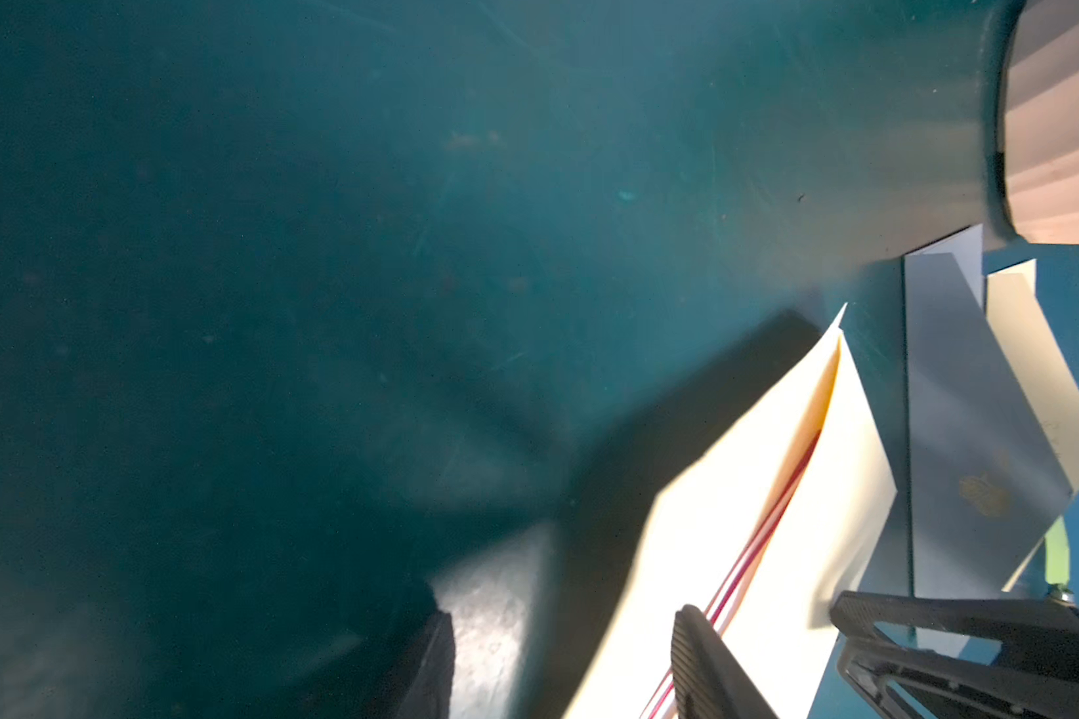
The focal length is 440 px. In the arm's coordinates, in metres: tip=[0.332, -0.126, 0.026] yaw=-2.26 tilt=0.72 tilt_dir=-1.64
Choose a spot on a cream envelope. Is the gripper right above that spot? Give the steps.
Cream envelope: at (852, 486)
Going straight down, the gripper lands at: (529, 578)
Offset right in the image ≈ 0.160 m
Offset up in the image ≈ -0.010 m (as if seen from straight overhead; perspective puts the point's pixel above the landing spot)
Image right, in the arm's axes = (cos(yaw), sin(yaw)) = (cos(-2.26), sin(-2.26)) = (-0.636, -0.772)
Image up, in the arm's axes = (-sin(yaw), cos(yaw)) = (0.772, -0.636)
Move = offset right × image right + offset up × image up = 0.160 × (-0.636, -0.772) + (-0.010) × (0.772, -0.636) = (-0.109, -0.117) m
Goal = tip + move = (0.332, -0.126) + (-0.109, -0.117) = (0.223, -0.243) m
Distance to move = √((-0.109)² + (-0.117)²) = 0.160 m
Lined up (within 0.02 m)? 0.160 ≥ 0.02, so no
